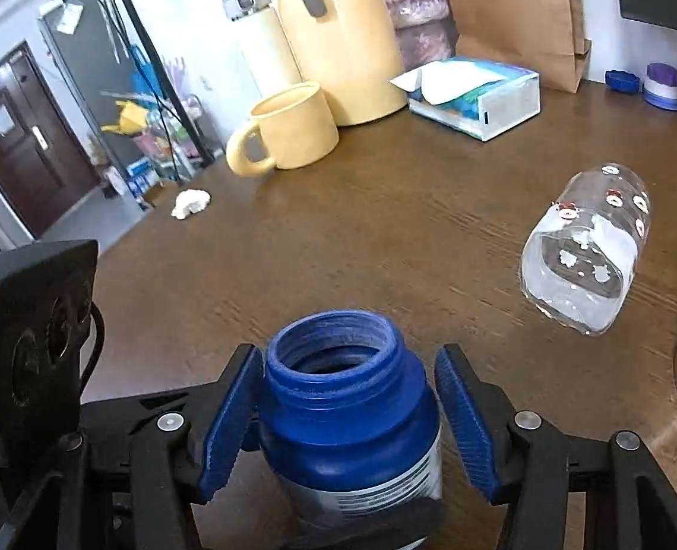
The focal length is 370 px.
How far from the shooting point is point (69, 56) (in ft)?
5.506

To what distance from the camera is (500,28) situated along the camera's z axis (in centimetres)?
37.9

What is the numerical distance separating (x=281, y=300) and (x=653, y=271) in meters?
0.266

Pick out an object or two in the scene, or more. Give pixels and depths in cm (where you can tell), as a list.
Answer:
- blue jar (348, 422): 9.4 cm
- tissue pack (473, 95): 29.8 cm
- clear glass cup (586, 255)
- yellow mug (289, 130): 37.6 cm
- yellow jug (337, 24): 34.3 cm

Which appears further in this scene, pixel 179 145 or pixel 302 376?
pixel 179 145

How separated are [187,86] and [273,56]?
155.7 cm

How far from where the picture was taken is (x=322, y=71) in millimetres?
392

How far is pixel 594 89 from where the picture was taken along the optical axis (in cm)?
35.0

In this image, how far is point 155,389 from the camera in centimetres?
24.6

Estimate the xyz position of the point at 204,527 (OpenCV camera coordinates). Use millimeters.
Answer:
(-77, 145, 161)

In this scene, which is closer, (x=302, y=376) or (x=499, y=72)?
(x=302, y=376)

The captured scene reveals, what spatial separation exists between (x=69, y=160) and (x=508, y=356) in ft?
15.684

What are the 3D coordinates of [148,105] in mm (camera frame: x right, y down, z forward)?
(-1206, -1043, 1892)

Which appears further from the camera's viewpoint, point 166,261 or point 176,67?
point 176,67

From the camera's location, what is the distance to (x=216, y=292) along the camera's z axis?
0.984 feet

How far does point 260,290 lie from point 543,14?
1.509 feet

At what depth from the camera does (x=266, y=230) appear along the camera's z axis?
339mm

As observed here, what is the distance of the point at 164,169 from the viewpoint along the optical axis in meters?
2.037
